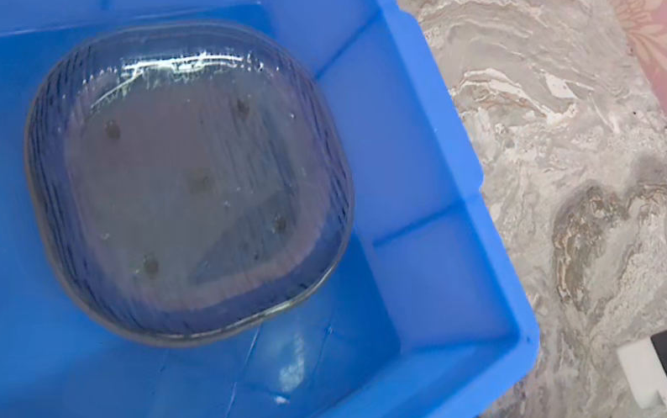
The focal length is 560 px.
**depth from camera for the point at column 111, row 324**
about 24.9 centimeters

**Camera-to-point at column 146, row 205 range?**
about 28.4 centimeters

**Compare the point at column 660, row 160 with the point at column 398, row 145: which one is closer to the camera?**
the point at column 398, row 145

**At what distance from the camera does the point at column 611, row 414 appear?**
about 39.3 centimeters

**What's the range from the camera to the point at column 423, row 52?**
about 26.6 centimeters

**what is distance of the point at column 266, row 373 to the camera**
about 29.4 centimeters

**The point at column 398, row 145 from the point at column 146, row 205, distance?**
about 12.4 centimeters

